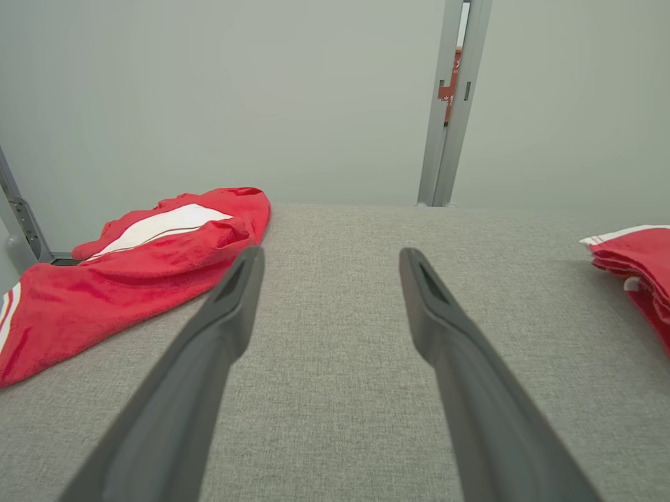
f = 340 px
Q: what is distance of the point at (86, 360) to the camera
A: Approximately 24.1 cm.
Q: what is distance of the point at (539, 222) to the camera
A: Approximately 43.1 cm.
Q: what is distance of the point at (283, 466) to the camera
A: Approximately 18.7 cm.
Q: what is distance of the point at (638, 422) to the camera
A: Approximately 20.9 cm.
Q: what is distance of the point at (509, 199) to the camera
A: Approximately 78.1 cm.
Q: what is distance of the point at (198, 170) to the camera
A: Approximately 74.9 cm.
